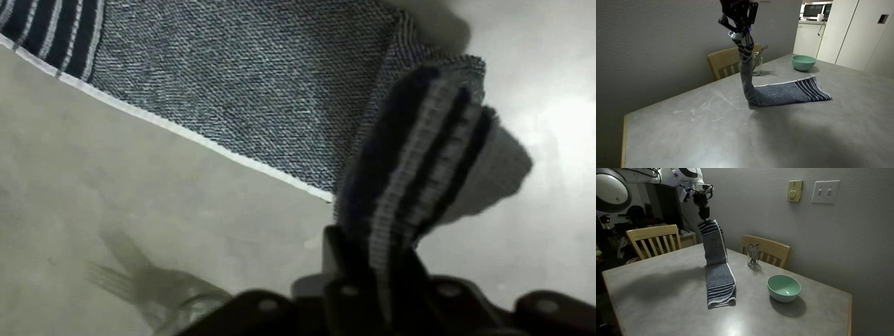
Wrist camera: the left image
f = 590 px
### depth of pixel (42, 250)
roughly 578 mm

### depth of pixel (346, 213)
roughly 158 mm

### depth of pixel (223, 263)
roughly 518 mm

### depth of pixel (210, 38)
roughly 445 mm

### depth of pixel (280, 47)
roughly 432 mm

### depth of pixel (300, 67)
roughly 434 mm

